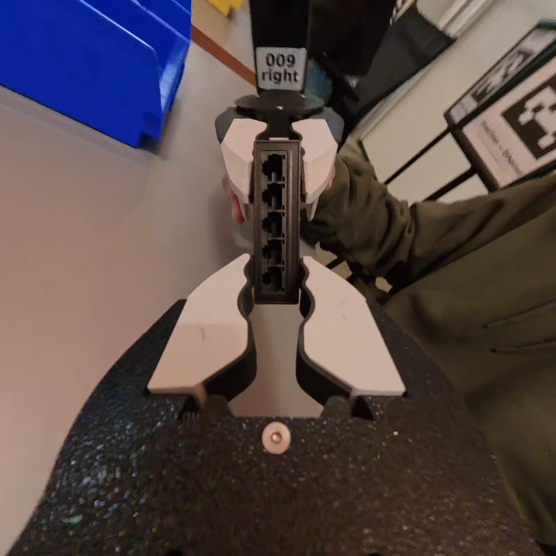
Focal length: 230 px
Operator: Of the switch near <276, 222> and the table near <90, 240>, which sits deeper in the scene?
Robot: My answer is the table.
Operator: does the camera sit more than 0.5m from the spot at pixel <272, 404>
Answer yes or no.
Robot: no
